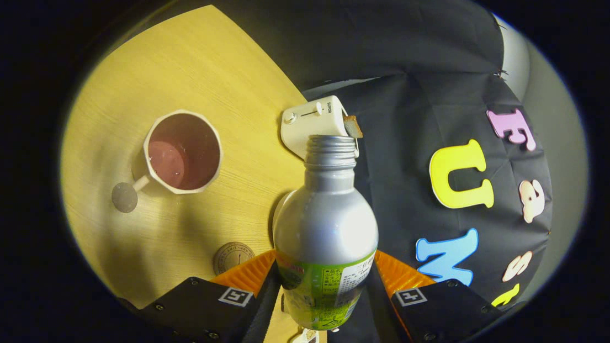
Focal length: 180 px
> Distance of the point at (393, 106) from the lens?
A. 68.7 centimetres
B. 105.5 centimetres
A
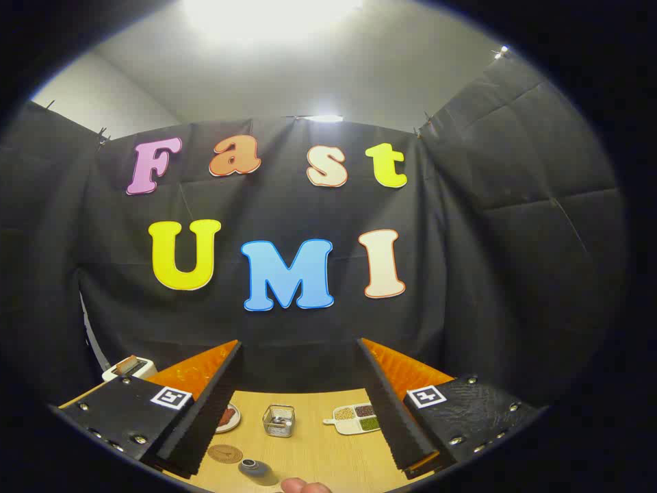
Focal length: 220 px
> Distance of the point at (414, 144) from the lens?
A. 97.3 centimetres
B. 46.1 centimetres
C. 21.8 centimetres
A
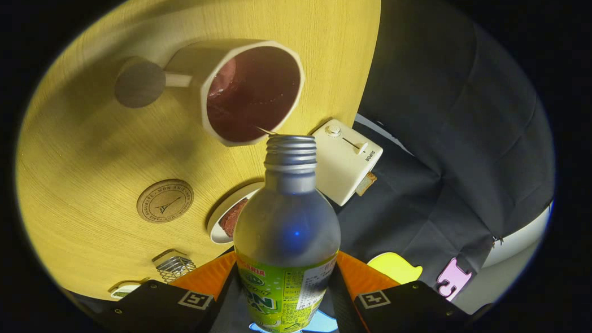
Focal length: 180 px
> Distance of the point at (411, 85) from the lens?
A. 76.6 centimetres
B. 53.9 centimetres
B
